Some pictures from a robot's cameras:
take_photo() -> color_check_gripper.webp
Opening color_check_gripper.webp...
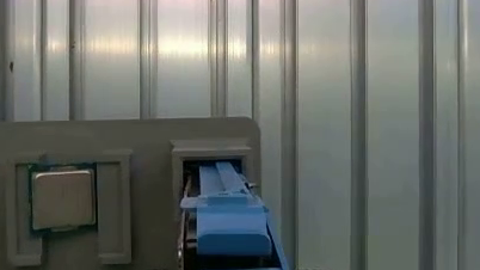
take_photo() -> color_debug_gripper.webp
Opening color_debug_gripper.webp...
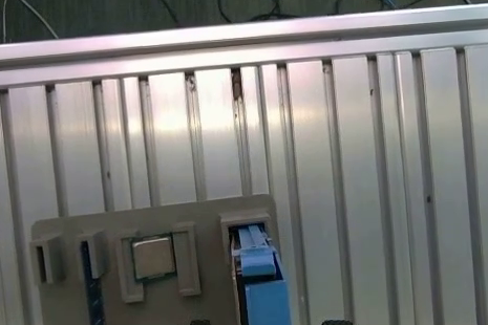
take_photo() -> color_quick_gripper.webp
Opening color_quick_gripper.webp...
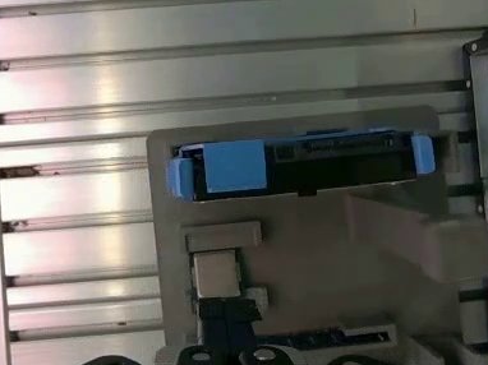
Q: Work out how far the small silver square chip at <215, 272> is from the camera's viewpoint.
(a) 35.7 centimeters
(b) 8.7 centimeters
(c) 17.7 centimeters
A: a
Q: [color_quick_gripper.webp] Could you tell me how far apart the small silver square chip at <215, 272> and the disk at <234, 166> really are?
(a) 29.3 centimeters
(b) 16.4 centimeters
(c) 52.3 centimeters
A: b
